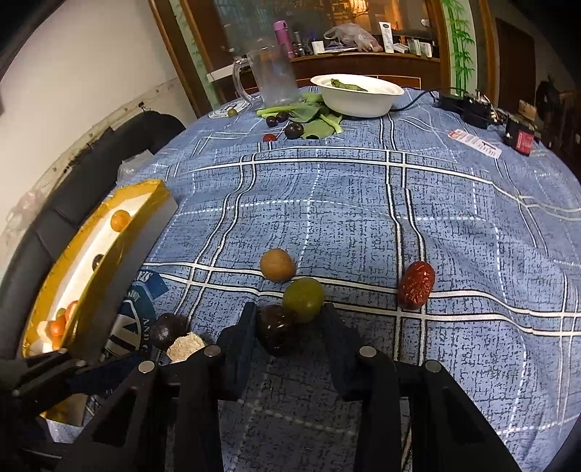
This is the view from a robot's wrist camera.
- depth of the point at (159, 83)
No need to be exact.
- 105 cm
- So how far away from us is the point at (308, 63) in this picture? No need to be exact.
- 75 cm
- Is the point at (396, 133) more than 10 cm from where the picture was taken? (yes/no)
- Yes
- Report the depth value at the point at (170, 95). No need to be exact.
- 116 cm
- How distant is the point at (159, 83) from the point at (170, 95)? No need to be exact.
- 14 cm
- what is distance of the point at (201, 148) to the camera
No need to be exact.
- 34 cm
